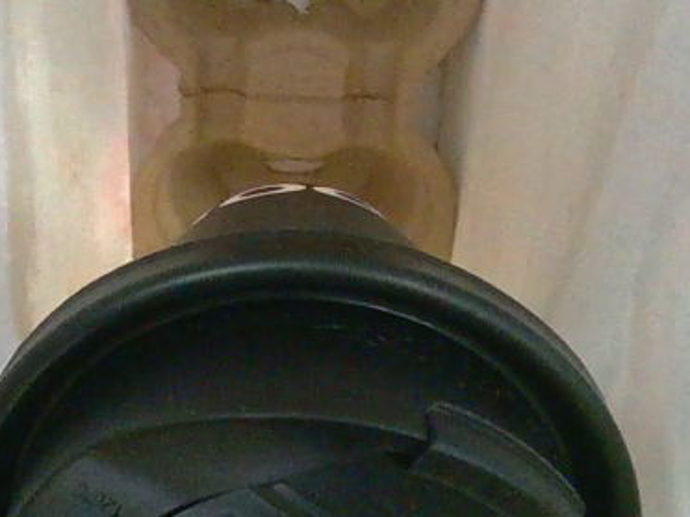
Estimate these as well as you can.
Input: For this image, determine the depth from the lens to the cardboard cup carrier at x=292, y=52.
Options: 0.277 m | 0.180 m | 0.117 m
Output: 0.180 m
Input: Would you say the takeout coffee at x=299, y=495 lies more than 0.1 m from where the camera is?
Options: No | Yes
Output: No
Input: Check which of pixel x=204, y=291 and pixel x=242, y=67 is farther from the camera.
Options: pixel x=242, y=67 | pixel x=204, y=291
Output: pixel x=242, y=67
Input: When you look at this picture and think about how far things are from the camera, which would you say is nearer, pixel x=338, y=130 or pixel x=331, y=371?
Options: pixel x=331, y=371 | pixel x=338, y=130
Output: pixel x=331, y=371
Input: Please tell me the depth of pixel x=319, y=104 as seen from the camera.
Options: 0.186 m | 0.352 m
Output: 0.186 m
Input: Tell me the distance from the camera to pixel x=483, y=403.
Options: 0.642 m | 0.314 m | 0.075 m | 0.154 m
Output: 0.075 m
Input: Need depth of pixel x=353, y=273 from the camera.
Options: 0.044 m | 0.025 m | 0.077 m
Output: 0.077 m
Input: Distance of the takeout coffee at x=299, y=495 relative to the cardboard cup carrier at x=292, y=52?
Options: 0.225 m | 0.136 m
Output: 0.136 m
